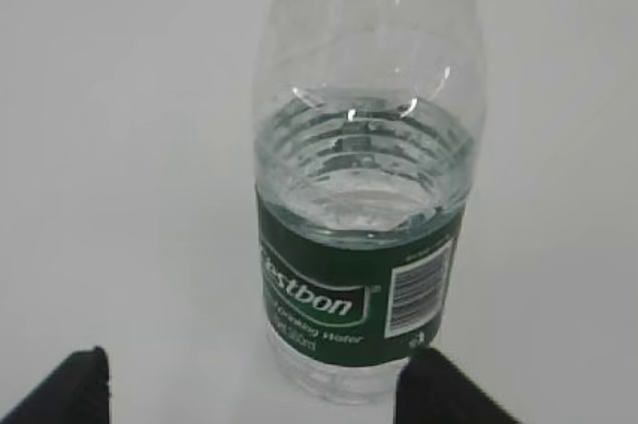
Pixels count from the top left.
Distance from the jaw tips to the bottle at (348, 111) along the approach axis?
2.3 inches.
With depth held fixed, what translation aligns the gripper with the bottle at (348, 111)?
Right 0.9 inches, up 1.1 inches.
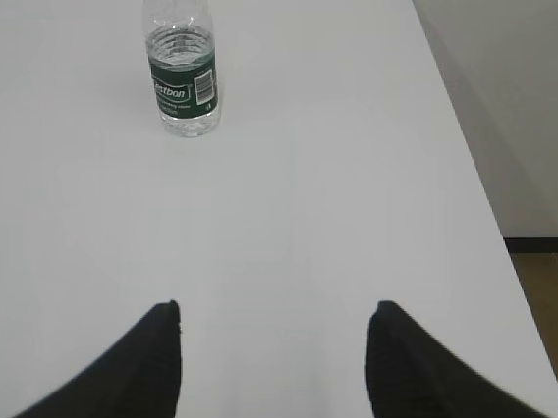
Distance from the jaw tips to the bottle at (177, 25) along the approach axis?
12.1 inches.
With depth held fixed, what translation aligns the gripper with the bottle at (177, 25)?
Left 2.7 inches, up 2.1 inches.
